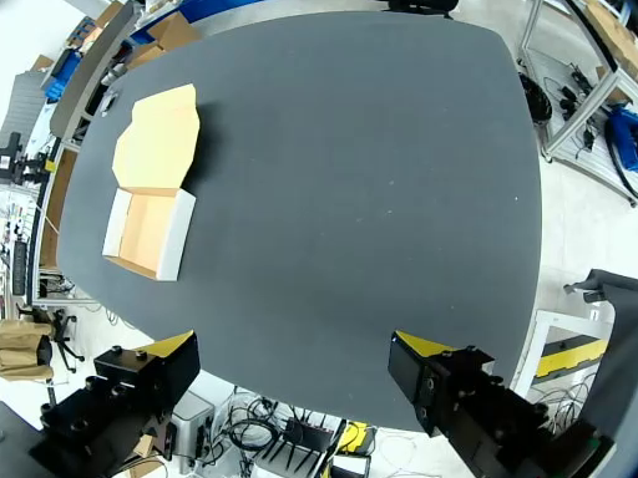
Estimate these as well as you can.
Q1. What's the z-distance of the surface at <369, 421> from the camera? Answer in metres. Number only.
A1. 0.270

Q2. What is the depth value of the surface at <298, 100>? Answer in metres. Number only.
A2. 0.367

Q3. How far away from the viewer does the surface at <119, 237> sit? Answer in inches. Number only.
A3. 16.6

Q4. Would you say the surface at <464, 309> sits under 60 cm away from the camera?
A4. yep

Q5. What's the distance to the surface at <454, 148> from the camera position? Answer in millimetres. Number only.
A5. 297

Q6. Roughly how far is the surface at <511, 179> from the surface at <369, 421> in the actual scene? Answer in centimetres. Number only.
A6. 36.0

